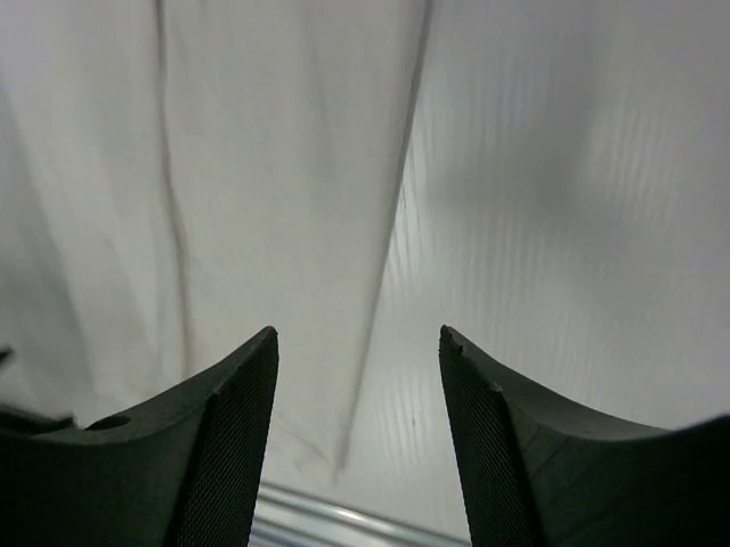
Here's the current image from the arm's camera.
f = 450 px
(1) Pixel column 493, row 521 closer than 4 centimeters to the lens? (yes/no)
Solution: no
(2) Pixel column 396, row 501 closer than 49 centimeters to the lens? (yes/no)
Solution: yes
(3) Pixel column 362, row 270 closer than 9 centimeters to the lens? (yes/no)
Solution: no
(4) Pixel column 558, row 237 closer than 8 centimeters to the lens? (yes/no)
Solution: no
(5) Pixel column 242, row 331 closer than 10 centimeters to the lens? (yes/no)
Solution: no
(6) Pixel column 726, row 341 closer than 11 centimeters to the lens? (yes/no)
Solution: no
